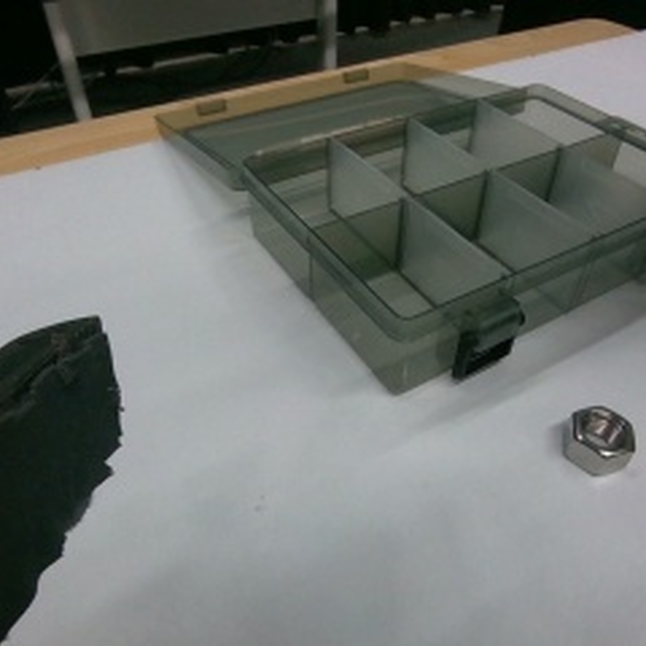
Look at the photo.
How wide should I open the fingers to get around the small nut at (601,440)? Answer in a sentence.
That'd be about 2.3 cm.
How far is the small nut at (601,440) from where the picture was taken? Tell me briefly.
About 19.7 cm from the camera.
